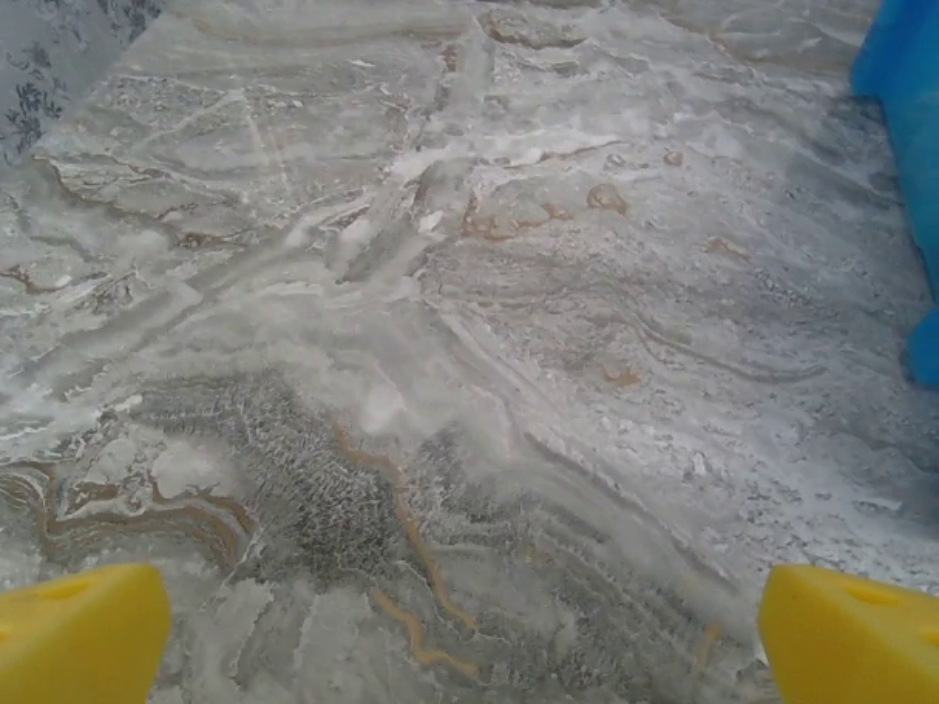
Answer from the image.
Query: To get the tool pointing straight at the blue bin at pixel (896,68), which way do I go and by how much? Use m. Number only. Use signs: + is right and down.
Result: +0.158, -0.077
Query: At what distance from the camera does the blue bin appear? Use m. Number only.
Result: 0.218
